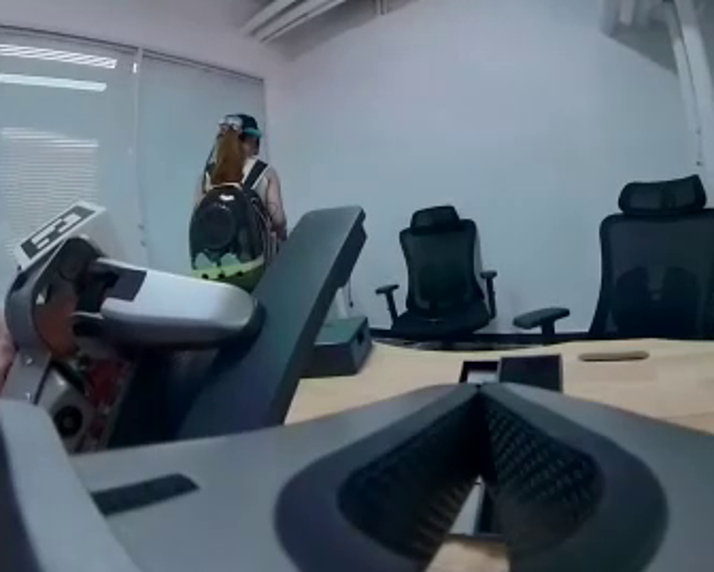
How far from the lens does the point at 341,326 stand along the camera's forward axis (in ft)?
2.246

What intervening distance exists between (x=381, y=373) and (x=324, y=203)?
7.091ft

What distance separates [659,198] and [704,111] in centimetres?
47.4

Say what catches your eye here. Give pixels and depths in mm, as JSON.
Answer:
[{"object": "raised handset", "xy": [281, 307], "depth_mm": 163}]

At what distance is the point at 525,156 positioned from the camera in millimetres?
1558

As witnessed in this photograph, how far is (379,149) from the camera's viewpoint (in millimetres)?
2164

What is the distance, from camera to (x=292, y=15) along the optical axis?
2070 millimetres

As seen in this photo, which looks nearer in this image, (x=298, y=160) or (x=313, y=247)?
(x=313, y=247)

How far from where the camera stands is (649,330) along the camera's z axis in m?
0.766

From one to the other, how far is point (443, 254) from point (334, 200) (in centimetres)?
102.4

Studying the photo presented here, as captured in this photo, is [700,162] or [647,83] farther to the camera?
[647,83]

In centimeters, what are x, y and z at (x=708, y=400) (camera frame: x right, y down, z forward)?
(38.9, 16.6, 22.7)

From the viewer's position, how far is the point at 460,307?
1726 millimetres

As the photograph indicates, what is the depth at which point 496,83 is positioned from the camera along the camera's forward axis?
1.552 meters

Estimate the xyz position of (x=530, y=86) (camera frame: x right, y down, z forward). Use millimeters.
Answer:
(932, -1159, 1429)

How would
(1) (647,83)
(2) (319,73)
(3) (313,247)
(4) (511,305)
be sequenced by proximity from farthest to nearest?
(2) (319,73) > (4) (511,305) > (1) (647,83) > (3) (313,247)

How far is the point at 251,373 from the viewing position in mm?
144

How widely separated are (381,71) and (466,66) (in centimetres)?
66.3
